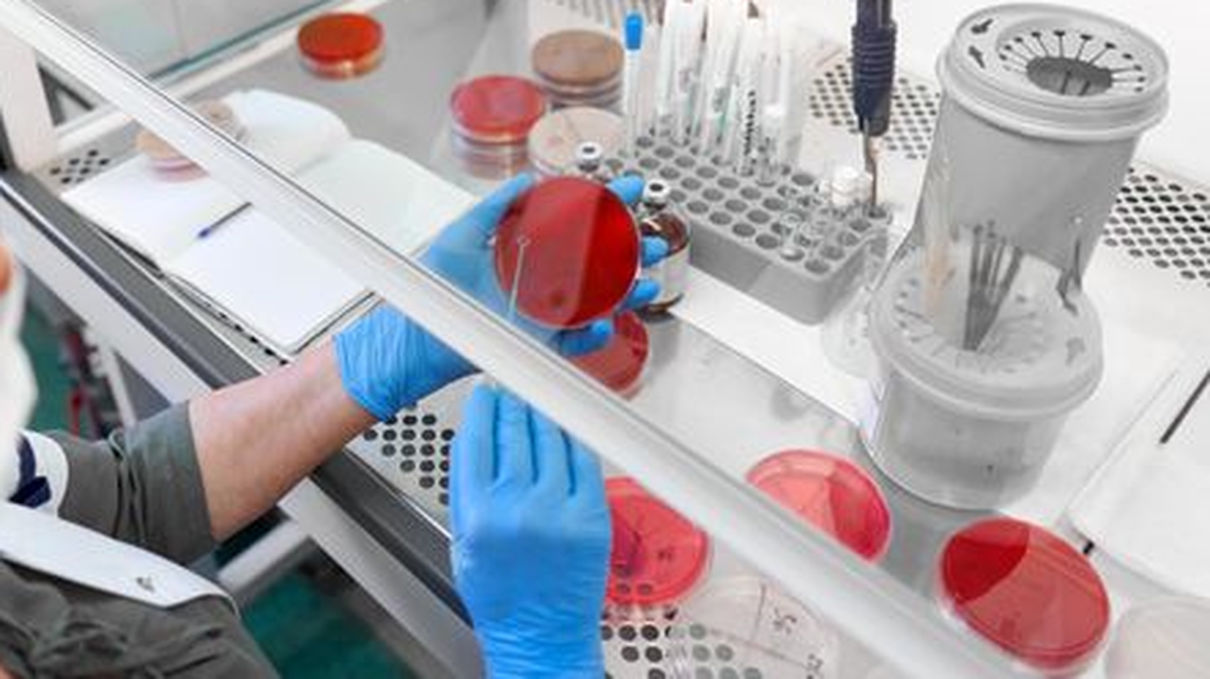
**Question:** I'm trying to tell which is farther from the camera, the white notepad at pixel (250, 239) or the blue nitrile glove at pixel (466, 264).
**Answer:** The white notepad

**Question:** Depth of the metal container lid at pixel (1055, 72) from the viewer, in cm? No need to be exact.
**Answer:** 96 cm

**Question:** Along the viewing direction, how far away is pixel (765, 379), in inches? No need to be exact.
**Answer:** 42 in

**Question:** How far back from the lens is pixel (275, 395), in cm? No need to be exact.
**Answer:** 108 cm

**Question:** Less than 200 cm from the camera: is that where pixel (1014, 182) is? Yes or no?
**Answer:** Yes

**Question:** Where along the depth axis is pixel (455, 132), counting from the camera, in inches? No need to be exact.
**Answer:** 51 in

